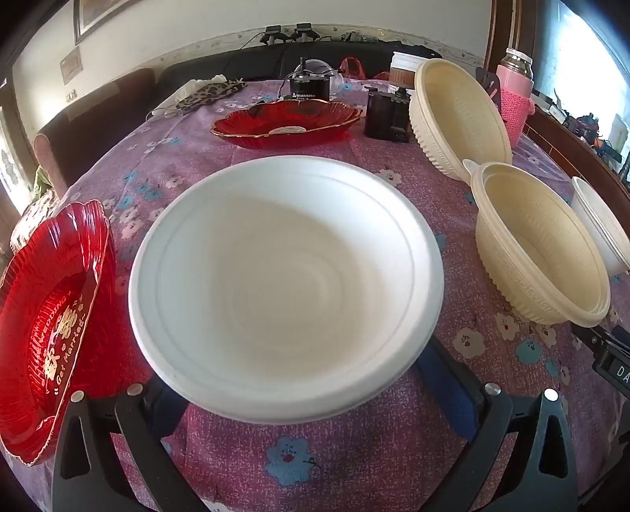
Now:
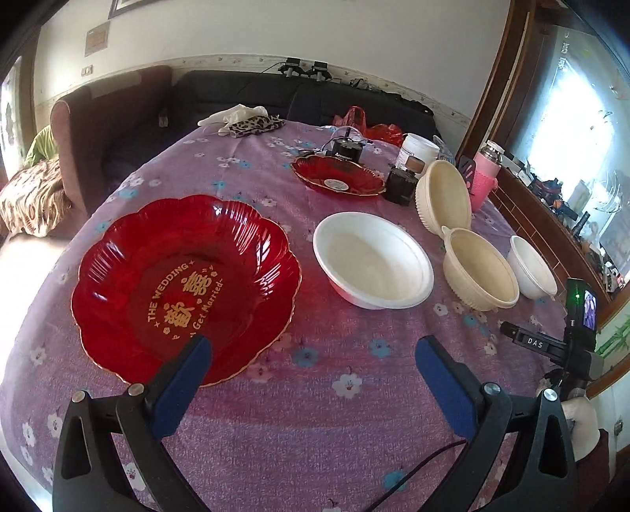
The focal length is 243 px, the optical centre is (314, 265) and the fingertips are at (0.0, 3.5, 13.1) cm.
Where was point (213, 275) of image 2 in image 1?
[79, 309]
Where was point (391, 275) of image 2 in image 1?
[354, 274]
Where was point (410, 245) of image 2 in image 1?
[384, 202]
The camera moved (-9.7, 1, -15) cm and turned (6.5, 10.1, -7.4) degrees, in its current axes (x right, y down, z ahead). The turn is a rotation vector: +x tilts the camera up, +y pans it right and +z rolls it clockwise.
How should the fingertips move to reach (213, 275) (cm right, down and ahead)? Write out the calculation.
Same point in image 1: (79, 309)
Lens distortion: too large to triangulate
Depth by eye ≈ 22.8 cm
Right of the camera ≈ -10.1 cm
Down from the camera ≈ 1.0 cm
Offset = (right, down, depth) - fingertips = (-10.1, 1.0, 22.8) - (0.0, 3.5, 13.1) = (-10.1, -2.5, 9.7) cm
Would the fingertips close on that exact spot? no
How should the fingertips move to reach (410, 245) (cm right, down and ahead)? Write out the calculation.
Same point in image 1: (384, 202)
Lens distortion: too large to triangulate
Depth by eye ≈ 27.0 cm
Right of the camera ≈ 11.4 cm
Down from the camera ≈ -2.4 cm
Offset = (right, down, depth) - fingertips = (11.4, -2.4, 27.0) - (0.0, 3.5, 13.1) = (11.4, -5.9, 13.9) cm
Would the fingertips close on that exact spot? no
